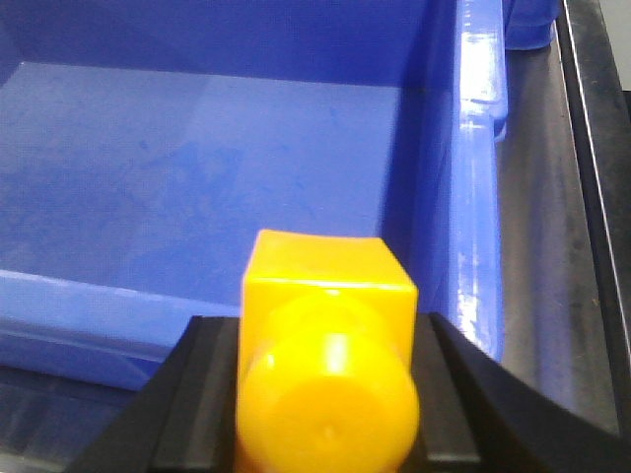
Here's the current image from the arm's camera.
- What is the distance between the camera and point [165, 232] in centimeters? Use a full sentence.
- Relative to the camera, point [165, 232] sits at a depth of 39.2 cm.
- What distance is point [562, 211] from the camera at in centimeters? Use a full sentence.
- The depth of point [562, 211] is 38.0 cm.
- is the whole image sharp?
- no, the closest parts look blurry
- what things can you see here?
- a yellow-orange block, black gripper fingers, blue bin
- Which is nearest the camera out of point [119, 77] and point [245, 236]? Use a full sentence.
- Of point [119, 77] and point [245, 236], the camera is closer to point [245, 236].
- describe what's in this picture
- a black gripper holds a glossy yellow-orange block with a rounded end, with an empty-looking blue bin behind it on a dark surface.
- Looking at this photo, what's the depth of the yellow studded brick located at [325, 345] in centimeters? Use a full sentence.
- The yellow studded brick located at [325, 345] has a depth from the camera of 7.6 cm.
